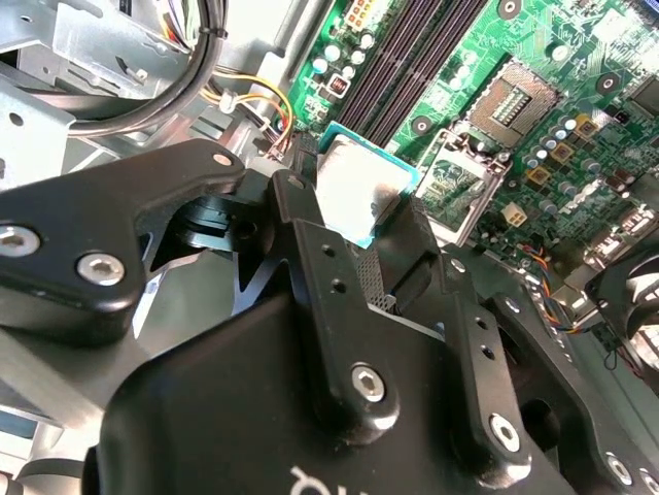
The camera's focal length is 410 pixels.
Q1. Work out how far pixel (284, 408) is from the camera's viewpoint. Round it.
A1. Around 6cm

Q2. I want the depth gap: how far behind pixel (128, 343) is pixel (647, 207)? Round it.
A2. Around 20cm

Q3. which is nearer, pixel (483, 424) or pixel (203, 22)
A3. Pixel (483, 424)

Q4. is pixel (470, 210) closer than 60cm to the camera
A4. Yes

